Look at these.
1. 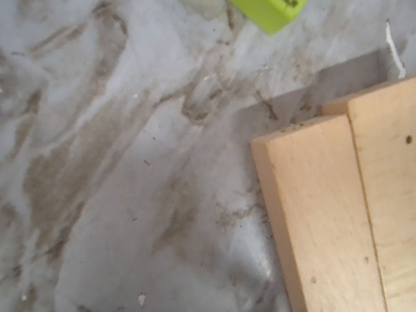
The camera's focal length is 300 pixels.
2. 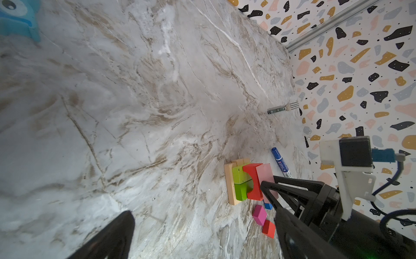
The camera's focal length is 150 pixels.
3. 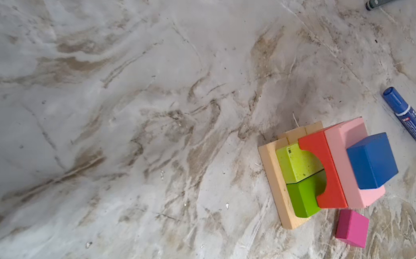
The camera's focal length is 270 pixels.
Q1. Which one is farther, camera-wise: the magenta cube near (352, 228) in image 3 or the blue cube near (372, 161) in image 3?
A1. magenta cube

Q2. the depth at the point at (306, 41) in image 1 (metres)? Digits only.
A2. 0.098

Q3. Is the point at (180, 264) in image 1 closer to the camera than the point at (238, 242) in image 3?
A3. yes

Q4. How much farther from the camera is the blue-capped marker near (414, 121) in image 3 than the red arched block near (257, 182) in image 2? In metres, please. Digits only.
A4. 0.060

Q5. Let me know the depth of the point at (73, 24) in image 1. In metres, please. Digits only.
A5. 0.084

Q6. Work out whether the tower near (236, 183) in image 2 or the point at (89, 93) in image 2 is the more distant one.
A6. tower near (236, 183) in image 2

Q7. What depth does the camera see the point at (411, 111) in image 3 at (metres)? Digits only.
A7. 0.328

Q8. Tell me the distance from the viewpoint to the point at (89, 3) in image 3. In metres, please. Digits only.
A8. 0.216

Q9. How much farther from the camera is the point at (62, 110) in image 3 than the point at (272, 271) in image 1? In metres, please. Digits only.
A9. 0.091

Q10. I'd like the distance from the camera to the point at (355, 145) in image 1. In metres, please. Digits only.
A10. 0.088

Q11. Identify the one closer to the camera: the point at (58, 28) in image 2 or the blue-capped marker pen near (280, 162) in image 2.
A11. point at (58, 28) in image 2

